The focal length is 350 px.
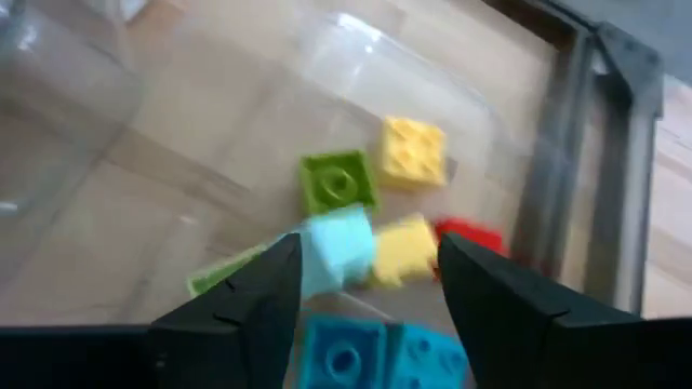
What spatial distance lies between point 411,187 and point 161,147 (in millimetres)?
132

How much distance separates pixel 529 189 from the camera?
22.4 cm

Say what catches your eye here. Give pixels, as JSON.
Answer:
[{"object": "clear bin", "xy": [216, 119]}]

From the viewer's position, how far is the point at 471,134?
227 mm

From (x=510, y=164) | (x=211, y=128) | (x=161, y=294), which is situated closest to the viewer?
(x=161, y=294)

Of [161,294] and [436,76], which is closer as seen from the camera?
[161,294]

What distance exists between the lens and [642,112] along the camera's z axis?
0.805 feet

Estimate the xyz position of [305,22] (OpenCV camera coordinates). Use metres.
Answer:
(-0.024, -0.108, 0.220)

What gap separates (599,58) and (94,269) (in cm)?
33.7

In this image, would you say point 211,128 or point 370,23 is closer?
point 211,128

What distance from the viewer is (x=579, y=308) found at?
6.1 centimetres

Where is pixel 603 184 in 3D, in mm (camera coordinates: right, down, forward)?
(173, -6, 233)

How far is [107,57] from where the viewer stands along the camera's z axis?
0.181 metres

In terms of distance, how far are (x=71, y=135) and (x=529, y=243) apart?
0.250 m

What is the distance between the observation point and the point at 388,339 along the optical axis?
15.8 centimetres

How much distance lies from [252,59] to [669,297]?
11.97 inches

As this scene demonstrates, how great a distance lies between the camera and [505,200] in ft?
0.718

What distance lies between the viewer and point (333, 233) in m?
0.146
